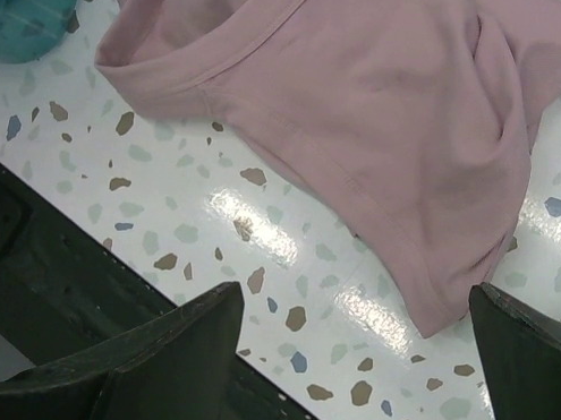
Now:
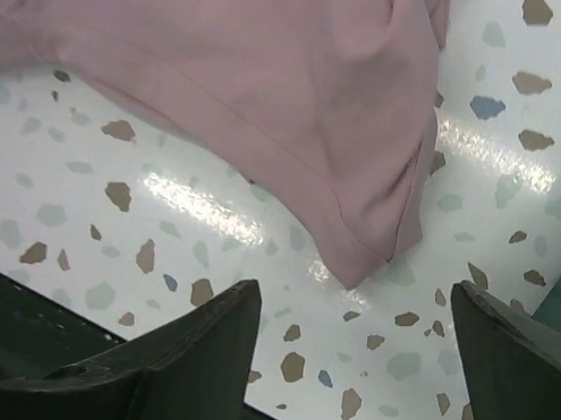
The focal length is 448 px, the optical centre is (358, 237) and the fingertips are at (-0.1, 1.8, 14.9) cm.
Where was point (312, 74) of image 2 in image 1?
[423, 162]
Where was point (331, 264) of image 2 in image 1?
[414, 314]
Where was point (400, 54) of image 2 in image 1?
[502, 168]
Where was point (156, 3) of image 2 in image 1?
[312, 92]
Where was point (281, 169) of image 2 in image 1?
[383, 231]
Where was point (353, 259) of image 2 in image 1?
[433, 314]
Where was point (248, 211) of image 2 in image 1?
[347, 258]
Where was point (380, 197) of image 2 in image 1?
[464, 271]
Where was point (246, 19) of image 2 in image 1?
[378, 112]
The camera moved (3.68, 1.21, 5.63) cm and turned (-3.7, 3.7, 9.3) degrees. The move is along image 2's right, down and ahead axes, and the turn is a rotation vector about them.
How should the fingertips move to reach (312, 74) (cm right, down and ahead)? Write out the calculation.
Same point in image 1: (423, 162)
Lens distortion: small
Corrected for the turn = (423, 162) rotated by (3.7, -3.7, -9.3) degrees = (379, 125)
Disparity in x = 379 - 312 = 67 px
Pixels from centre = 379 - 358 = 21 px
Depth = (focal length * move right - pixels from centre * move ahead) / disparity = (448 * 3.68 - 21 * 5.63) / 67 = (1648.64 - 118.23) / 67 = 1530.41 / 67 = 22.8 cm
Right of the camera = (x - centre x) * depth / focal length = (312 - 358) * 22.8 / 448 = -2.3 cm
Down from the camera = (y - centre y) * depth / focal length = (74 - 237) * 22.8 / 448 = -8.3 cm
Offset = (right, down, depth) - fingertips = (-2.3, -8.3, 22.8) - (-0.1, 1.8, 14.9) = (-2.2, -10.1, 7.9) cm
Between the fingers? no
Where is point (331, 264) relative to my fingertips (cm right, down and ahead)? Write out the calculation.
Same point in image 1: (414, 314)
Lens distortion: small
Corrected for the turn = (414, 314) rotated by (3.7, -3.7, -9.3) degrees = (394, 277)
Disparity in x = 394 - 331 = 63 px
Pixels from centre = 394 - 358 = 36 px
Depth = (focal length * move right - pixels from centre * move ahead) / disparity = (448 * 3.68 - 36 * 5.63) / 63 = (1648.64 - 202.68) / 63 = 1445.96 / 63 = 23.0 cm
Right of the camera = (x - centre x) * depth / focal length = (331 - 358) * 23.0 / 448 = -1.4 cm
Down from the camera = (y - centre y) * depth / focal length = (264 - 237) * 23.0 / 448 = 1.4 cm
Offset = (right, down, depth) - fingertips = (-1.4, 1.4, 23.0) - (-0.1, 1.8, 14.9) = (-1.3, -0.4, 8.1) cm
Between the fingers? no
